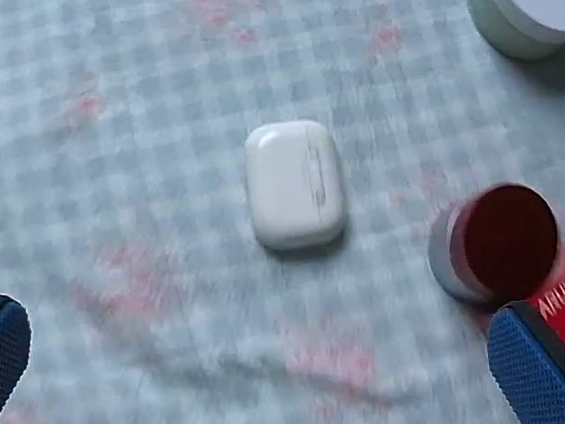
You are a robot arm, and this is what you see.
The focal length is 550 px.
Which half of the picture would contain the red-lidded jar, right or left, after a flip that keeps the top and bottom edges where they are?
A) left B) right
A)
Would swinging the camera left bring the red-lidded jar closer to the middle of the image?
A) no B) yes
A)
